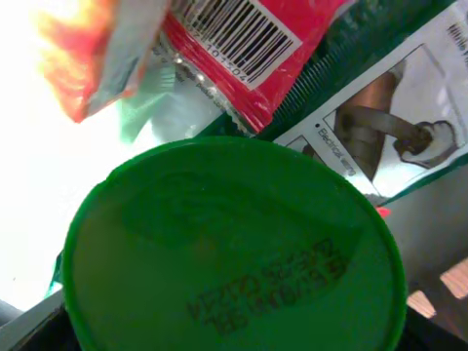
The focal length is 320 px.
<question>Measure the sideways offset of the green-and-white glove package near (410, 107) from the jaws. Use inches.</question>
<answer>2.7 inches to the right</answer>
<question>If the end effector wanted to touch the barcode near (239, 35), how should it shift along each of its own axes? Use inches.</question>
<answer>0.3 inches to the right; 2.7 inches up; 1.0 inches forward</answer>
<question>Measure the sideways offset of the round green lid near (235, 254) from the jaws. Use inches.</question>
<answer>0.2 inches to the right</answer>
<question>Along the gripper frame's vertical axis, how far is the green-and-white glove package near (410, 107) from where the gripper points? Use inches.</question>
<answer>1.8 inches up</answer>
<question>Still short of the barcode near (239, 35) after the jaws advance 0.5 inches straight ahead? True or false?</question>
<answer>true</answer>
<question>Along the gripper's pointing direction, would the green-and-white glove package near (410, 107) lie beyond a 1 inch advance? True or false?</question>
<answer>true</answer>
